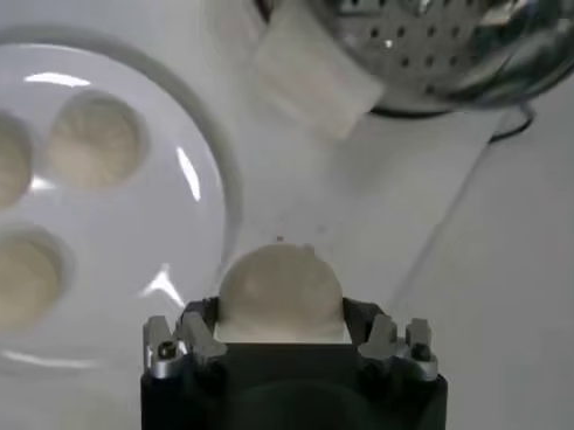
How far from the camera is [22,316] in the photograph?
0.393 m

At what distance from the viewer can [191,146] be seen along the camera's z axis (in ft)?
1.351

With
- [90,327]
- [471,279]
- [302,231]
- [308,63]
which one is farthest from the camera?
[471,279]

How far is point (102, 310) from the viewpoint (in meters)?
0.430

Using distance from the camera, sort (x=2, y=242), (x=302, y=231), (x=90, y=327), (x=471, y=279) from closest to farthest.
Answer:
1. (x=2, y=242)
2. (x=90, y=327)
3. (x=302, y=231)
4. (x=471, y=279)

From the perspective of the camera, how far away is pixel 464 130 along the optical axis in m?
0.571

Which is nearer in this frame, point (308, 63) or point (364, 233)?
point (308, 63)

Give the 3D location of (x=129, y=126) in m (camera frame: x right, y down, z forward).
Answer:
(-0.168, -0.094, 0.396)

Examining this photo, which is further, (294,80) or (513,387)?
(513,387)

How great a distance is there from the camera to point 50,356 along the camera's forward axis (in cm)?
41.8

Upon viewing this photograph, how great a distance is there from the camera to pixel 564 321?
596 millimetres

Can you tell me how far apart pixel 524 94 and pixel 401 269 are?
31.6 centimetres

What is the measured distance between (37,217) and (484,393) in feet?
2.177

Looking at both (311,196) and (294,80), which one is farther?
(311,196)

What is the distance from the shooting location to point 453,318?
61.7 cm

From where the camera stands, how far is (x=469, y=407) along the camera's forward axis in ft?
1.965

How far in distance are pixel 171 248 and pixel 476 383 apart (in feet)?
1.650

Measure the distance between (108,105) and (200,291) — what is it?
0.238 meters

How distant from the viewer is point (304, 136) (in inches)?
18.94

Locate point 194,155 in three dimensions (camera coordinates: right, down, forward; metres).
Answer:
(-0.102, -0.065, 0.416)

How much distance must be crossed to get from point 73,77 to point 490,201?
56.8 cm

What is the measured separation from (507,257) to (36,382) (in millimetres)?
651

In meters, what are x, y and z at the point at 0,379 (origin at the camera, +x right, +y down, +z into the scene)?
(-0.320, 0.183, 0.403)
